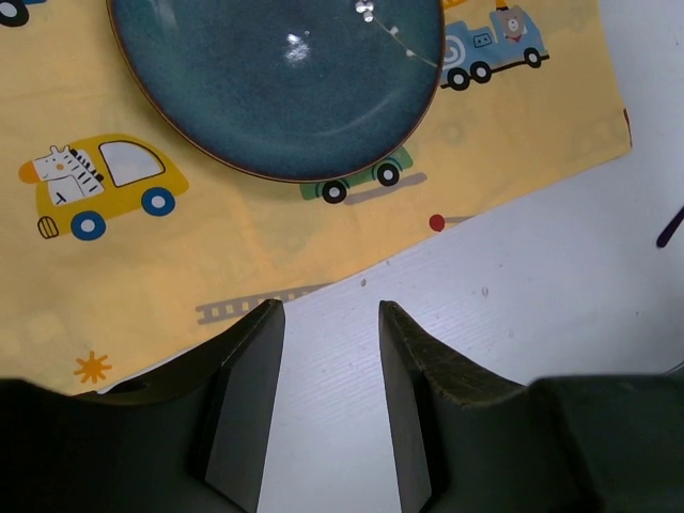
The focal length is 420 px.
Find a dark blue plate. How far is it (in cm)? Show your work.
Location: (291, 90)
Edges: (143, 90), (435, 90)
Apparent size = 435 - 143 = 292 px
Actual size ~ 18.8 cm
Depth = focal length * actual size / apparent size = 420 * 18.8 / 292 = 27.0 cm
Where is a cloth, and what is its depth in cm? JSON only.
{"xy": [141, 245], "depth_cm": 26.2}
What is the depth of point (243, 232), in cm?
28.2
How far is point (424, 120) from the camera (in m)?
0.322
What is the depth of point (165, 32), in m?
0.250
